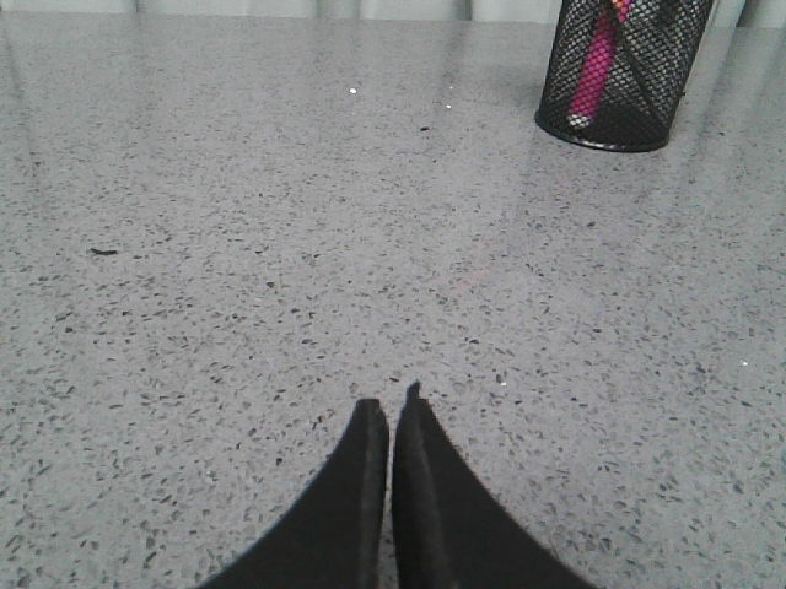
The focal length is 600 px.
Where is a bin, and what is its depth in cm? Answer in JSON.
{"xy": [620, 74], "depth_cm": 32.3}
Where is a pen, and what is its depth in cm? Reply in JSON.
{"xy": [596, 68], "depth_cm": 32.9}
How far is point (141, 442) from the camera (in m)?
0.16
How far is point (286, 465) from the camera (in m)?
0.16
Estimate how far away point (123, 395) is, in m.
0.17
